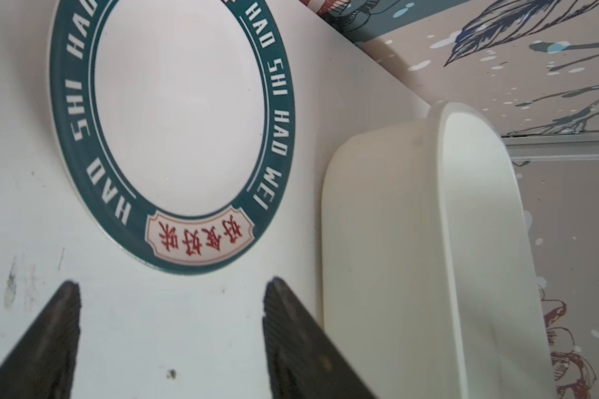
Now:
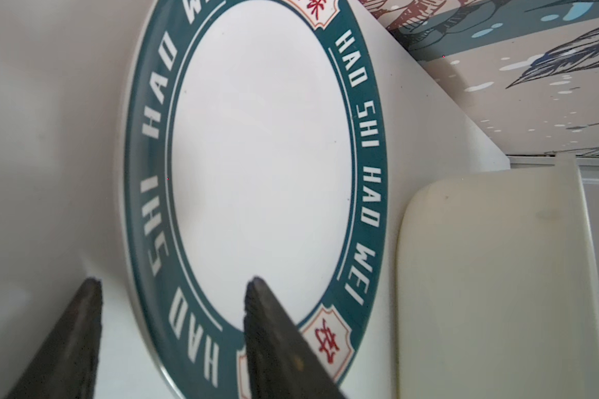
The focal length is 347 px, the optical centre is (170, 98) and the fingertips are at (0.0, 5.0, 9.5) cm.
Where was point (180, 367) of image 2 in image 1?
[98, 206]
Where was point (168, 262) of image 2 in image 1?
[89, 139]
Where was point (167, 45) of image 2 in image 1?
out of view
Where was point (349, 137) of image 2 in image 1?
[262, 87]
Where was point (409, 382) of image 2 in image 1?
[327, 290]
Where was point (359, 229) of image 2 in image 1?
[269, 157]
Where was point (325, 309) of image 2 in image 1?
[233, 209]
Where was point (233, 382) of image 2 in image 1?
[140, 231]
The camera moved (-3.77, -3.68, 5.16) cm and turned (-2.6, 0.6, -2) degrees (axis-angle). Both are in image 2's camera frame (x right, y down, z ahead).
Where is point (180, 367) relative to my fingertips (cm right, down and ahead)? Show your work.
In image 1: (98, 206)
Lens distortion: small
With the camera's turn undone = (98, 206) rotated by (2.6, -0.6, 2) degrees = (92, 187)
Shift in y = 187 - 367 = -180 px
Pixels from centre = 187 - 98 = 89 px
Depth = (focal length * move down - pixels from centre * move ahead) / shift = (347 * (-3.68) - 89 * 5.16) / (-180) = (-1276.96 - 459.24) / (-180) = -1736.2 / (-180) = 9.6 cm
Right of the camera ≈ 0.3 cm
Down from the camera ≈ 6.9 cm
Offset = (right, down, depth) - fingertips = (0.3, 6.9, 9.6) - (0.0, 5.0, 9.5) = (0.3, 1.9, 0.1) cm
If I closed now, would that point be between the fingertips? no
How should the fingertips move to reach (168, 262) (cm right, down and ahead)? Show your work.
In image 1: (89, 139)
Lens distortion: small
With the camera's turn undone = (89, 139) rotated by (2.6, -0.6, 2) degrees = (84, 120)
Shift in y = 120 - 262 = -142 px
Pixels from centre = 120 - 98 = 22 px
Depth = (focal length * move down - pixels from centre * move ahead) / shift = (347 * (-3.68) - 22 * 5.16) / (-142) = (-1276.96 - 113.52) / (-142) = -1390.48 / (-142) = 9.8 cm
Right of the camera ≈ -0.1 cm
Down from the camera ≈ 4.4 cm
Offset = (right, down, depth) - fingertips = (-0.1, 4.4, 9.8) - (0.0, 5.0, 9.5) = (-0.1, -0.6, 0.3) cm
If I closed now, would that point be between the fingertips? maybe
